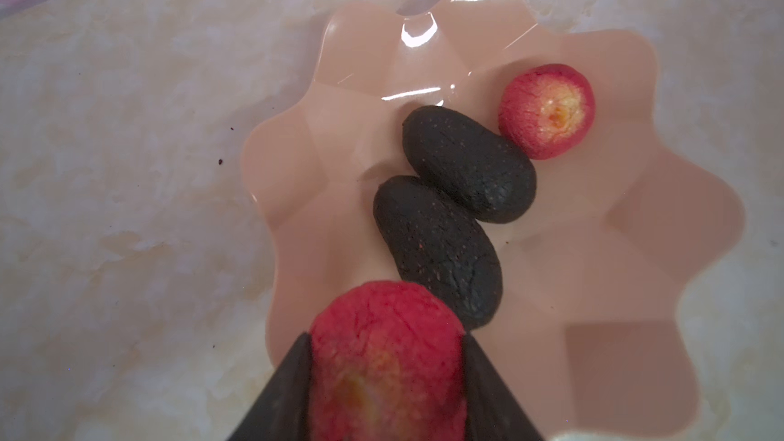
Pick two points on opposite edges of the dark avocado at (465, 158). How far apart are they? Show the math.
Physical size ~ 8.9 cm
Endpoints: (408, 116), (529, 206)
Size in the image = sqrt((529 - 408)**2 + (206 - 116)**2) = 151 px
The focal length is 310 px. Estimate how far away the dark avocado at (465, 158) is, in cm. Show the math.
Distance from the camera = focal length * physical size / size in the image = 310 * 8.9 / 151 = 18.3 cm
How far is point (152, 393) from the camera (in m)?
0.192
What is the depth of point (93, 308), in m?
0.205
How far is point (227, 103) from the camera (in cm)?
24.2
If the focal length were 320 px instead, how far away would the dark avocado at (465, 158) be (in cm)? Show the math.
Distance from the camera = focal length * physical size / size in the image = 320 * 8.9 / 151 = 18.9 cm
